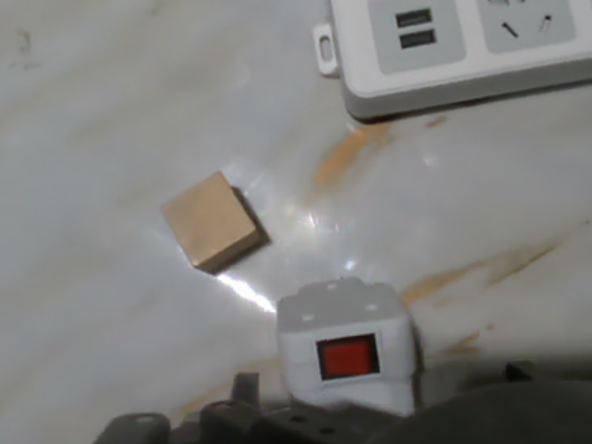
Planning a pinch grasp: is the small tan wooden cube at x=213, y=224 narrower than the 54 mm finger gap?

Yes.

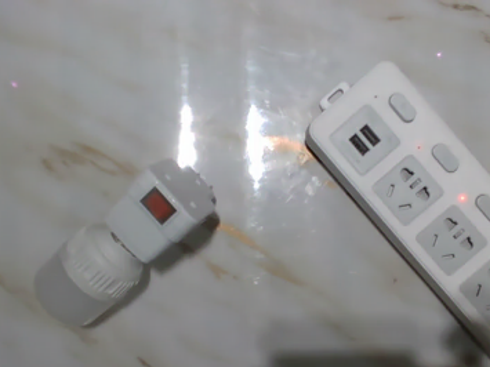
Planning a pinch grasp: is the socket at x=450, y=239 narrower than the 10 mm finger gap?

No.

